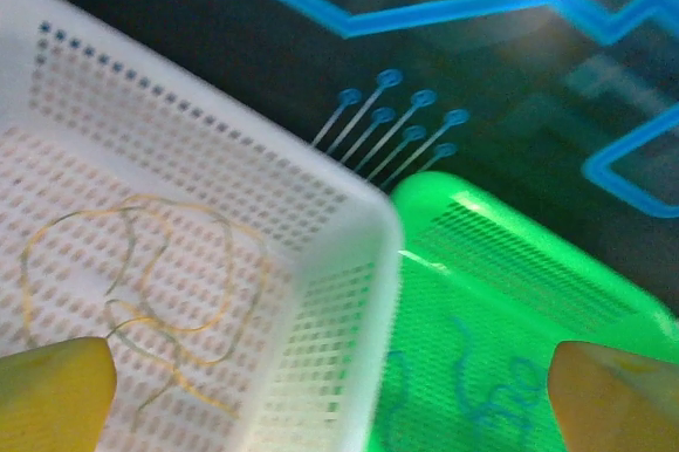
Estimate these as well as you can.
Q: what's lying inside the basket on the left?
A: yellow and grey strings or wires
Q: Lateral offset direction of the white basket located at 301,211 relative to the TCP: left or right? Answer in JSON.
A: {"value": "left"}
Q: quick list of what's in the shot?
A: A white basket with yellowish strands, a green basket with bluish strands, two yellow gripper fingertips, and a dark surface with blue line graphics.
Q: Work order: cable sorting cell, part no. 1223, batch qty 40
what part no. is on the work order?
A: 1223
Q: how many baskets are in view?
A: two
